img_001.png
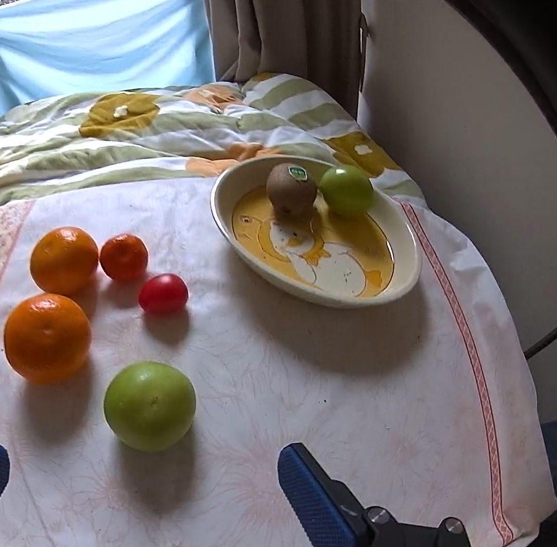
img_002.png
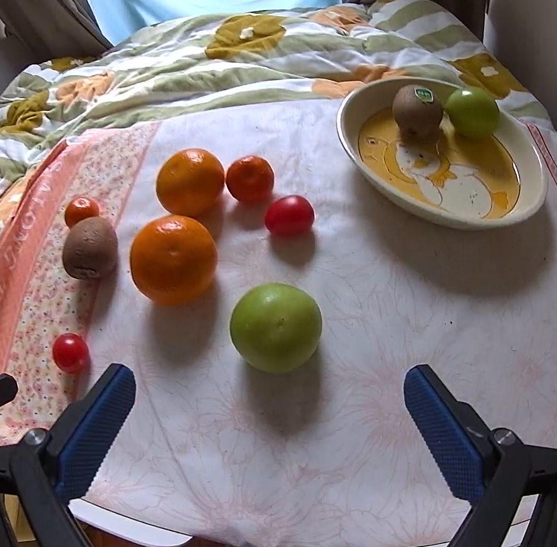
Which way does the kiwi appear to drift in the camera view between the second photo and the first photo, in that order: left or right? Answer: left
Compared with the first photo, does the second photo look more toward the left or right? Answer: left
